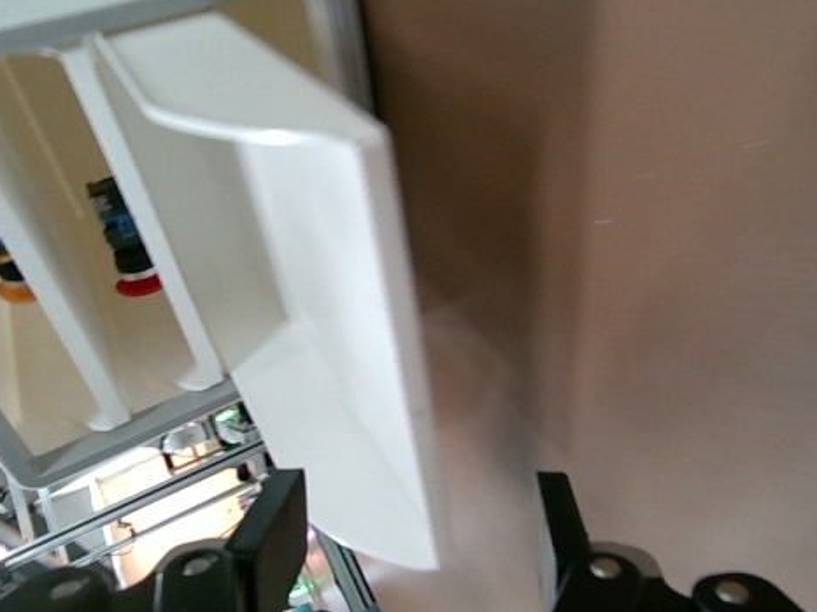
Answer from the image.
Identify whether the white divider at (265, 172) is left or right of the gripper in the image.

left

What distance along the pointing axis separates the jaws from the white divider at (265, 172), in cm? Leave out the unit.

25.2

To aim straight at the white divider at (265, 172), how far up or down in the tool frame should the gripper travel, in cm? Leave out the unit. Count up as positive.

10.0

